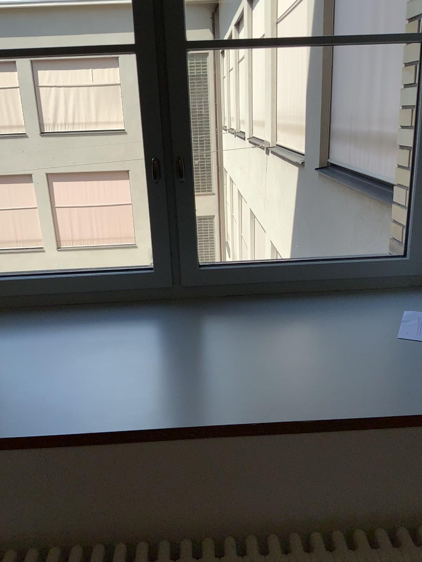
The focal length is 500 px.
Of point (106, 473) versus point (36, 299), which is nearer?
point (106, 473)

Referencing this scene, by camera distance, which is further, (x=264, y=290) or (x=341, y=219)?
(x=341, y=219)

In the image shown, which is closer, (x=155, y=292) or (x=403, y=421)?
(x=403, y=421)

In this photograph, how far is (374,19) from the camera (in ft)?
11.8

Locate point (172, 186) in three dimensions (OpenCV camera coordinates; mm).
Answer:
(-123, -302, 1596)

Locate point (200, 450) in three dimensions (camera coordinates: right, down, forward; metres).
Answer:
(-0.02, 0.36, 1.06)

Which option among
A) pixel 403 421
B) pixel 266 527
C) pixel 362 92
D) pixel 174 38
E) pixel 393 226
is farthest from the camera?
pixel 362 92

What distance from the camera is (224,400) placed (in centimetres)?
111

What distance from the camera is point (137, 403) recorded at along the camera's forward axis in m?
1.11

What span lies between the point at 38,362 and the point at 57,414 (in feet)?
0.91

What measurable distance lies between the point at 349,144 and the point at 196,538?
3.52m

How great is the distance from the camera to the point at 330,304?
164cm

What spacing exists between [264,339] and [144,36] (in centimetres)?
95

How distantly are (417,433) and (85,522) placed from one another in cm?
75

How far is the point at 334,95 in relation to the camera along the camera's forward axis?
4103 millimetres

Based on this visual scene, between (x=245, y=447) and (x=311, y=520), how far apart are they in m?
0.24

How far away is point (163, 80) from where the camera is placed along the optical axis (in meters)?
1.50

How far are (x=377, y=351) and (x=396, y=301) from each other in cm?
39

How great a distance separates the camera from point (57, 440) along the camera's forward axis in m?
1.02

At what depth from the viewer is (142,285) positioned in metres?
1.73

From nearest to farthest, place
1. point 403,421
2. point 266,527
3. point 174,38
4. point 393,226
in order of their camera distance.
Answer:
point 403,421
point 266,527
point 174,38
point 393,226

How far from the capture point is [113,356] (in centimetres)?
134

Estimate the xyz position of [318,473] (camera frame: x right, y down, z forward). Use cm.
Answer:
(23, 42, 109)
